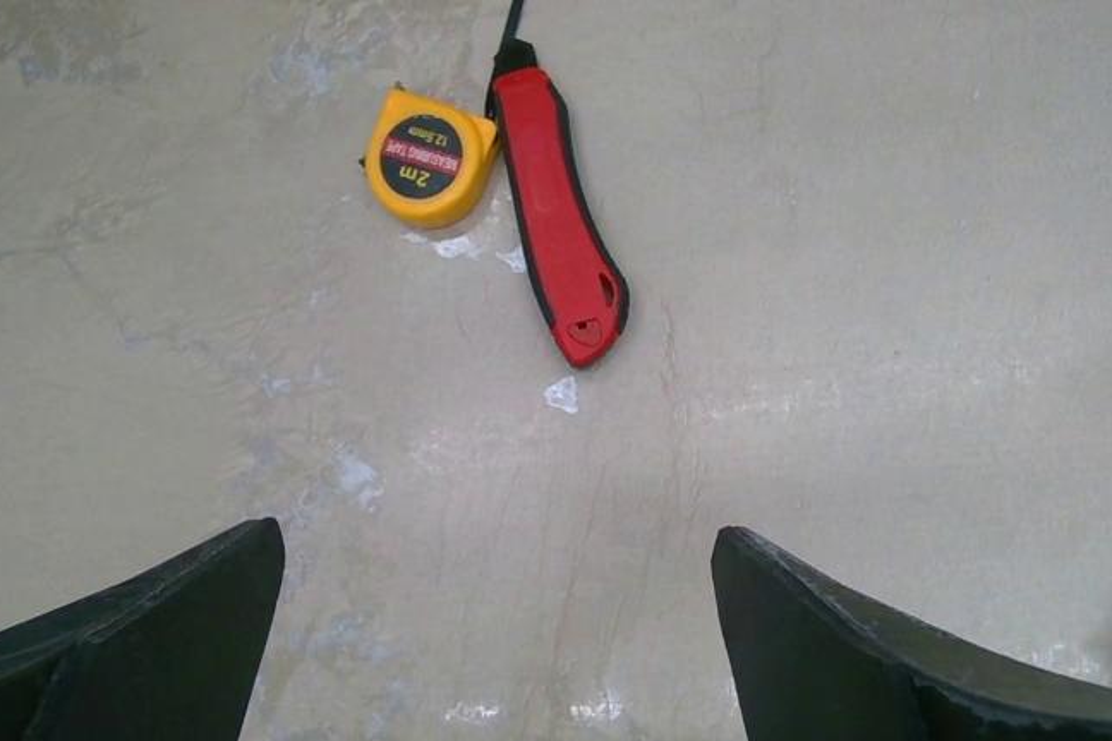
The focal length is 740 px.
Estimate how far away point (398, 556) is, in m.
0.36
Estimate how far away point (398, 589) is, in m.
0.36
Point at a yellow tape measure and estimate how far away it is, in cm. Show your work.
Location: (435, 144)
Endpoints: (406, 222), (448, 106)
Apparent size = √((448 - 406)² + (222 - 106)²) = 123 px
Actual size ≈ 5.7 cm
Distance = focal length × actual size / apparent size = 740 × 5.7 / 123 = 34.3 cm
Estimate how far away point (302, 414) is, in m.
0.37
